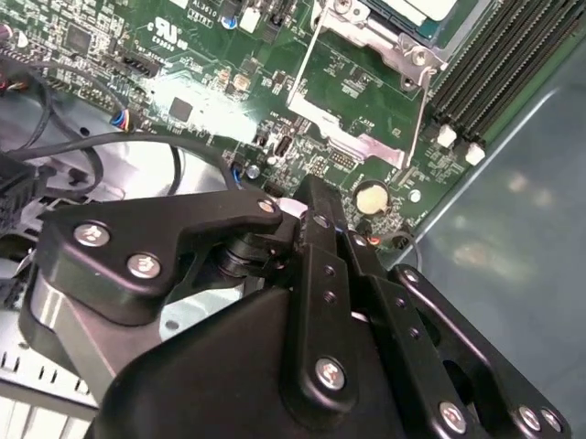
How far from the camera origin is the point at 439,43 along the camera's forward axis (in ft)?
0.595

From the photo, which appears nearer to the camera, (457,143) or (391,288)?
(391,288)

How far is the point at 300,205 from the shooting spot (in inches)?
5.67

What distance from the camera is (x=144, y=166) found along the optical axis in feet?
0.769

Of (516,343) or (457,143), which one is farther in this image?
(516,343)

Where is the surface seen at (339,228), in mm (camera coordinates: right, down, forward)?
(18, 4, 137)

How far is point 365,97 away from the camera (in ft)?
0.651

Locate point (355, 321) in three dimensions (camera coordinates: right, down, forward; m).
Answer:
(0.017, 0.028, 0.095)

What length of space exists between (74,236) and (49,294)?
13mm

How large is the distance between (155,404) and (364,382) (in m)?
0.043

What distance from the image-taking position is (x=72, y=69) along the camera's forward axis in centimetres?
18.9

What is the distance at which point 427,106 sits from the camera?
0.654 ft

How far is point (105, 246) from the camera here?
7.2 cm

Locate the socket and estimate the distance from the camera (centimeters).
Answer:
(385, 37), 17.8 centimeters

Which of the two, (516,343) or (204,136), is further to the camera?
(516,343)

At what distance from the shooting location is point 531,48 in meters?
0.183

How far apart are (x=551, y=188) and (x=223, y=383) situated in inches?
7.29

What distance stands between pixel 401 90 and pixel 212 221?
0.477 ft
